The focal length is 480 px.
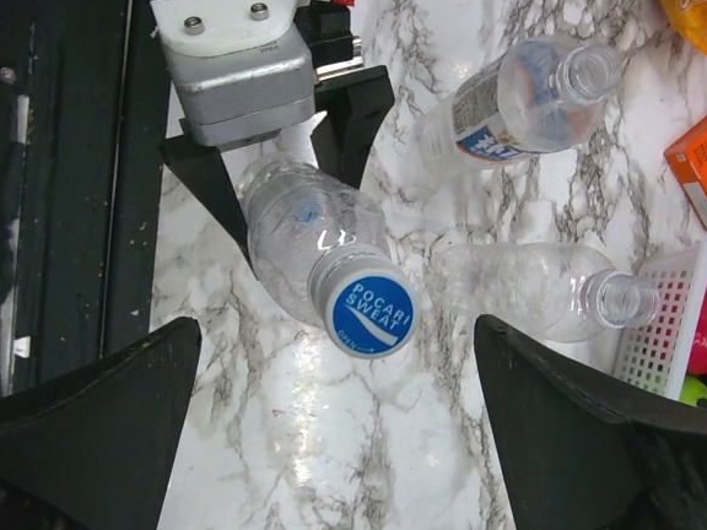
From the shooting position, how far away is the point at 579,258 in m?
0.282

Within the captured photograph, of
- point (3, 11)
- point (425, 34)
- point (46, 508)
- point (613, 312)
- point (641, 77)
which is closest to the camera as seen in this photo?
point (46, 508)

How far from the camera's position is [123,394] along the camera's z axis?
0.101m

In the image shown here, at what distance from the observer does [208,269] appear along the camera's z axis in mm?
397

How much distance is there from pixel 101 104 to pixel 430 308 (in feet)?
1.059

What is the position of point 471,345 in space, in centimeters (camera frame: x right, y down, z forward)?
(11.1, 7.6, 45.3)

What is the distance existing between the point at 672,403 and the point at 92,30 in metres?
0.440

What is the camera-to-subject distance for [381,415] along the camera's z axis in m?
0.435

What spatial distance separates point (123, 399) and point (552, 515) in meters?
0.089

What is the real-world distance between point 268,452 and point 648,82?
517mm

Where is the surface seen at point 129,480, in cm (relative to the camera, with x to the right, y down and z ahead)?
(-4.8, 4.7, 10.3)

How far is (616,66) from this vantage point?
0.256 metres

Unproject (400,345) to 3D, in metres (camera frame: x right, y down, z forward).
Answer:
(0.015, 0.025, 0.150)

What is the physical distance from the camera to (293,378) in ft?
1.365

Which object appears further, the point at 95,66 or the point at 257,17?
the point at 95,66

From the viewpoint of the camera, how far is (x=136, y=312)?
0.391 metres

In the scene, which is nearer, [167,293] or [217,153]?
[217,153]

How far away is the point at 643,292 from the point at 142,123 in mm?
370

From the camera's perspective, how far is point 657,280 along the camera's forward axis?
448 millimetres

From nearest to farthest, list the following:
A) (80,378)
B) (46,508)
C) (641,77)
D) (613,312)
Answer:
(46,508)
(80,378)
(613,312)
(641,77)

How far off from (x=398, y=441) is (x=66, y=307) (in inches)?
11.88

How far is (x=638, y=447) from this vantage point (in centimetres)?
6.2

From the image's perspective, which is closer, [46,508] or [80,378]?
[46,508]
